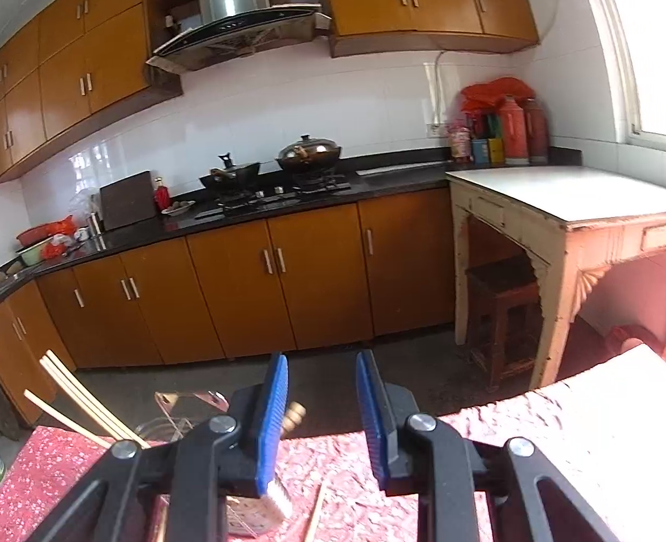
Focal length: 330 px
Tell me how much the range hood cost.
Can't tell from the photo.
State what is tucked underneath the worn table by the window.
A wooden stool is under the worn table.
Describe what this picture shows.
A robot gripper with blue-lined fingers reaches over a table with a pink patterned cover in a kitchen with brown cabinets, a dark countertop and a gas stove.
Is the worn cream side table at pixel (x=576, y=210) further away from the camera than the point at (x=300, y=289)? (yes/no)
no
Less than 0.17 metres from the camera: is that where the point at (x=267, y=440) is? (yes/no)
yes
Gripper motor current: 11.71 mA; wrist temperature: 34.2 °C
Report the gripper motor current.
11.71 mA
